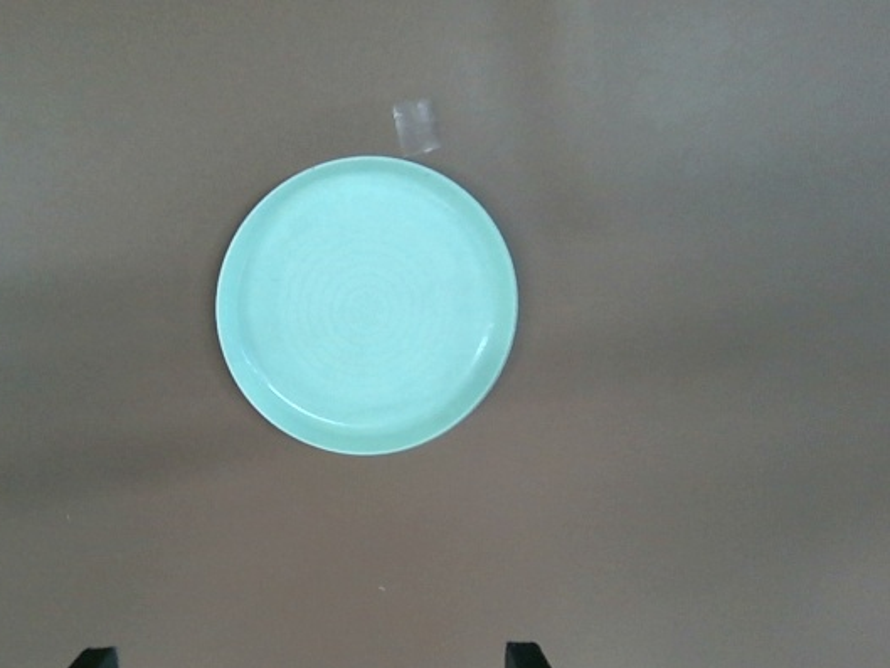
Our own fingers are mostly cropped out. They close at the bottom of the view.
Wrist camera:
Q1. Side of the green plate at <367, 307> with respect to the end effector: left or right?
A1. Right.

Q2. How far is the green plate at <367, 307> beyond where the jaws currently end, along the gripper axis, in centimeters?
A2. Roughly 26.2 centimeters.

